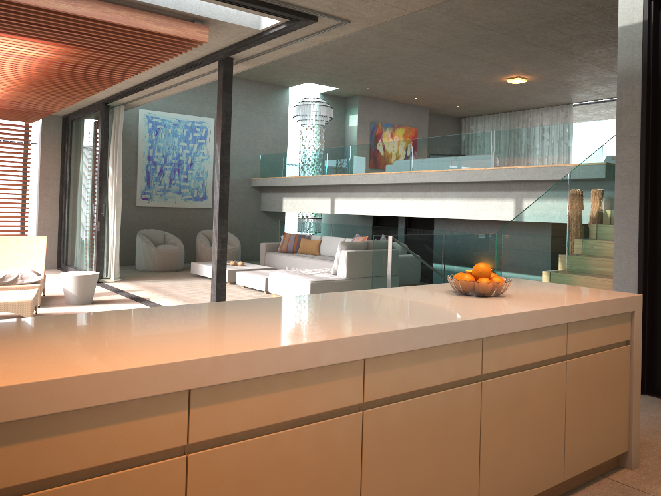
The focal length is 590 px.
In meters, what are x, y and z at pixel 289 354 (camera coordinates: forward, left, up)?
(1.76, 0.12, -0.31)

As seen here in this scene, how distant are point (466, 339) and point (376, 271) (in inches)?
214

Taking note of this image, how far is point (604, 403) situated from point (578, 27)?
25.9ft

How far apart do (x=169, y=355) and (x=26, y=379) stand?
35 centimetres

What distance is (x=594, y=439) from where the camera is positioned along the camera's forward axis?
2.91 metres

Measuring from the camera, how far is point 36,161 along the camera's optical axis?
17763mm

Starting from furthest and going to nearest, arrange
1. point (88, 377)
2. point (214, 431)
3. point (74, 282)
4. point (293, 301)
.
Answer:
point (74, 282), point (293, 301), point (214, 431), point (88, 377)

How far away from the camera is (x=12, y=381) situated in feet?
4.37

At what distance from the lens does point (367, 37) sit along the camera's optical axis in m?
9.97

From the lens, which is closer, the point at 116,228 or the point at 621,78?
the point at 621,78

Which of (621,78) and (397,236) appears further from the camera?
(397,236)

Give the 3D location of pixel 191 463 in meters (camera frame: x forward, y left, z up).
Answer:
(1.61, 0.37, -0.57)

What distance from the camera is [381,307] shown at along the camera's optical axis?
2.46 metres

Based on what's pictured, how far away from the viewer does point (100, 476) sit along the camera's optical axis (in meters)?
1.47

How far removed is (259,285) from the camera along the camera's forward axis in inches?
353

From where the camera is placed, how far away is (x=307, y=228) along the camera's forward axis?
44.4 ft

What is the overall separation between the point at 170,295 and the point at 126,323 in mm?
6645

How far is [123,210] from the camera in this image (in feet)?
39.9

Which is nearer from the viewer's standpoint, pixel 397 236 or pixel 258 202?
pixel 397 236

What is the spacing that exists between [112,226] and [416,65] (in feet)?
21.9

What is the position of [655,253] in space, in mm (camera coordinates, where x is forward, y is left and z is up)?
(4417, -2434, -38)

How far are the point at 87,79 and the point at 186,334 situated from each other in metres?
6.11

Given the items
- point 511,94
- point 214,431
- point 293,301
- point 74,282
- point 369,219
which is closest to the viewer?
point 214,431
